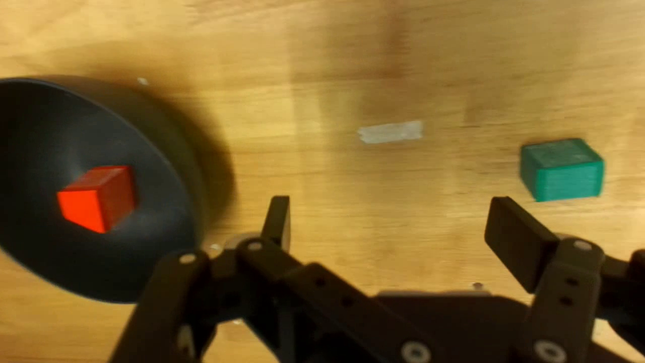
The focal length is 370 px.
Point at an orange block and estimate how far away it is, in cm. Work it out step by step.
Position in the image: (95, 196)
Opposite edges: (84, 175), (118, 223)
Span in the image = √((118 - 84)² + (223 - 175)²) = 59 px
Real span ≈ 4.2 cm
Depth = focal length × real span / span in the image = 370 × 4.2 / 59 = 26.3 cm
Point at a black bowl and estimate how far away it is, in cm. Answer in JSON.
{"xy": [167, 201], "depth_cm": 29.9}
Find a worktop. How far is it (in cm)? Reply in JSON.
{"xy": [382, 66], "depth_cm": 22.8}
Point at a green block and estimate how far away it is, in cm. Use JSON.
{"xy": [564, 171], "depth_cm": 20.9}
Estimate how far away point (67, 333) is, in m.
0.43
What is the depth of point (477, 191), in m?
0.26
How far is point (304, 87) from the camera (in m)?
0.24
